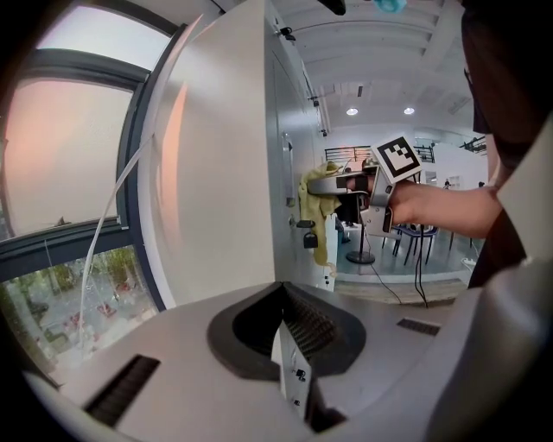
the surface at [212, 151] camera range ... 6.3 inches.
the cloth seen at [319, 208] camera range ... 9.4 inches.
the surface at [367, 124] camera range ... 143.7 inches.
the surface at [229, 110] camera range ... 5.5 inches.
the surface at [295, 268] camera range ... 8.3 inches.
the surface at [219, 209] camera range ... 6.5 inches.
